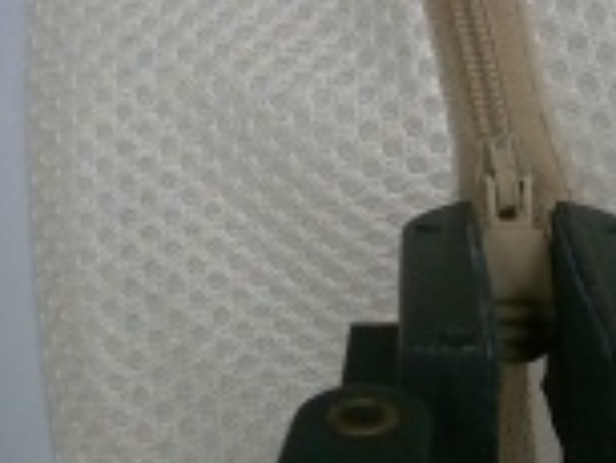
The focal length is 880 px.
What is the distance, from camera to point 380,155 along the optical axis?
0.13 m

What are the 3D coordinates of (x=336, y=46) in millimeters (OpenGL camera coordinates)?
(5, 29, -137)

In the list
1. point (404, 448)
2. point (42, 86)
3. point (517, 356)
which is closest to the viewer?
point (404, 448)

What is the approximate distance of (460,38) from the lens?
9.9cm

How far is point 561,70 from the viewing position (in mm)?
103

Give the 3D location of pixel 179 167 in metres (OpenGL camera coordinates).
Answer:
(-0.020, 0.010, -0.142)

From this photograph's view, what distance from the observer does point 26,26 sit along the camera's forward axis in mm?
157

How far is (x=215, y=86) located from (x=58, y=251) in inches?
1.40

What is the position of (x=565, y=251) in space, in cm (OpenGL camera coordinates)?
(2.7, -0.2, -8.8)

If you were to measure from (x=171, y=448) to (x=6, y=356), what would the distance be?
1.35 inches

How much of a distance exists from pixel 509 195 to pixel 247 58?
60mm

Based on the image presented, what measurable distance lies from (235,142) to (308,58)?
18 mm

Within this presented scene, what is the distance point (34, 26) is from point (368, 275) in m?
0.07

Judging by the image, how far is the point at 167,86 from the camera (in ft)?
0.47

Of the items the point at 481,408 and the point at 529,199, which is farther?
the point at 529,199

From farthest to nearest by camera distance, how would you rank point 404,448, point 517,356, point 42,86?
point 42,86, point 517,356, point 404,448

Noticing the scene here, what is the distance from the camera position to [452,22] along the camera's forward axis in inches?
3.90

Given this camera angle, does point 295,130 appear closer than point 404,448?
No

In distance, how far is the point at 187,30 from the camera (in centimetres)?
14.5

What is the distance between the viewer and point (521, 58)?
10.0cm

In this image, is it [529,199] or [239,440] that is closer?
[529,199]

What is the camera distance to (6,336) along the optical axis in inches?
5.72

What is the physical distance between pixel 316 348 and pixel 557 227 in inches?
1.73
